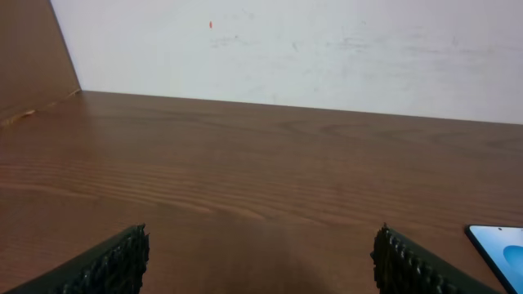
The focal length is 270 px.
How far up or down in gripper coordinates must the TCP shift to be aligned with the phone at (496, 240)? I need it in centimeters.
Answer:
Down 14.9 cm
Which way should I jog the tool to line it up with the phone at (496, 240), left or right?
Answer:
Right
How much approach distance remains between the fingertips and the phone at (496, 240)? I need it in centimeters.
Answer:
About 14.7 cm
